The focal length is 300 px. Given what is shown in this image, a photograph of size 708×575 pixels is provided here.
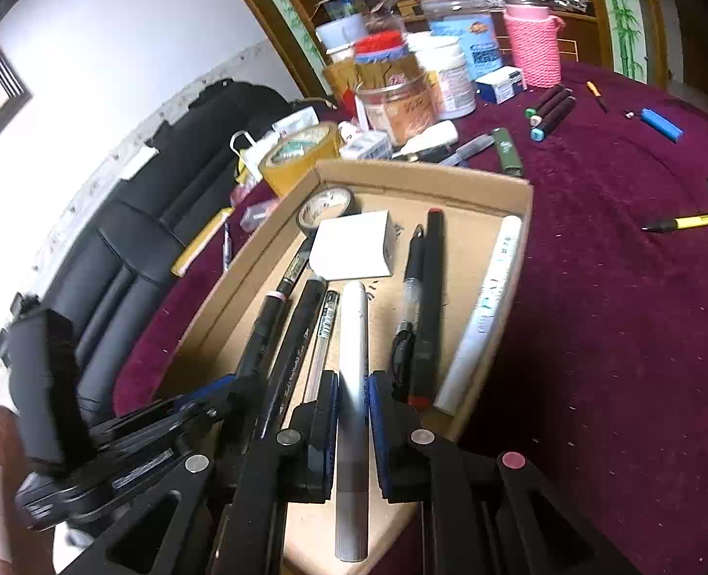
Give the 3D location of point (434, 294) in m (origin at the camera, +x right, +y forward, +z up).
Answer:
(0.049, 0.180, -0.004)

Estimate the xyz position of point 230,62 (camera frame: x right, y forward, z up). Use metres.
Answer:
(-0.647, 1.152, 1.212)

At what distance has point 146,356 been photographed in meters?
0.29

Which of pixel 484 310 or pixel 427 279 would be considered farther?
pixel 427 279

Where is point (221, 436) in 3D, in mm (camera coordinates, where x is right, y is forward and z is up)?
(-92, 173, -103)

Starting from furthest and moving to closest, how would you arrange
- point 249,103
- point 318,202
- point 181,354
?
point 249,103 → point 318,202 → point 181,354

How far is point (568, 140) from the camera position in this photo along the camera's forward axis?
237 millimetres

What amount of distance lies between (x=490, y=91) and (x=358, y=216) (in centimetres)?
29.9

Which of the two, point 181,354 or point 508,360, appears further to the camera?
point 181,354

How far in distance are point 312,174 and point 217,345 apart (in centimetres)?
18.6

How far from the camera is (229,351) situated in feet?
0.78

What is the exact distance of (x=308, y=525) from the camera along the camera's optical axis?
0.14 meters

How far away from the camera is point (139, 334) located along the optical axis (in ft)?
2.84

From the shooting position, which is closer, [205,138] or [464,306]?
[464,306]

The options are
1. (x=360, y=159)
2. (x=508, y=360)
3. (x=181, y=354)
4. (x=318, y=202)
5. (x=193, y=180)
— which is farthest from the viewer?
(x=193, y=180)

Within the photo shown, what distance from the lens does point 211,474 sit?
2.42 inches

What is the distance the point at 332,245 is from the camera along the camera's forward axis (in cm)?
21.4

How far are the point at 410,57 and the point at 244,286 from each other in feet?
0.94

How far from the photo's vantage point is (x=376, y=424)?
0.293 ft

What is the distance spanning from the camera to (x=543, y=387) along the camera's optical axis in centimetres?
13.7

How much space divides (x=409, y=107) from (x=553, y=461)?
12.94 inches

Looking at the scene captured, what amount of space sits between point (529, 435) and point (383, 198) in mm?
222

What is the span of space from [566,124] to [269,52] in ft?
5.65
